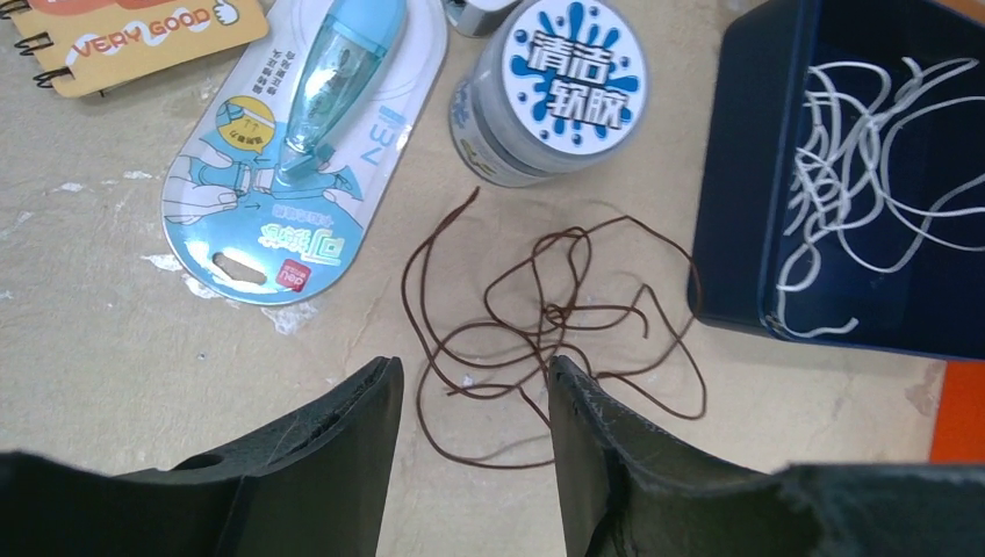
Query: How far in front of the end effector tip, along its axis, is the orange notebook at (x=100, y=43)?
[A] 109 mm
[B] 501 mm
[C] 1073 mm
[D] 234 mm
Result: A
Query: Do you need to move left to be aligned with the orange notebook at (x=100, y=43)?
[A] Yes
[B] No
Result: A
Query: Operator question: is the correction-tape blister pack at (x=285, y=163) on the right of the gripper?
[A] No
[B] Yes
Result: A
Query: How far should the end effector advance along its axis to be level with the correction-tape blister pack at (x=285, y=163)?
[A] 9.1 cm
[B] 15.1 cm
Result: A
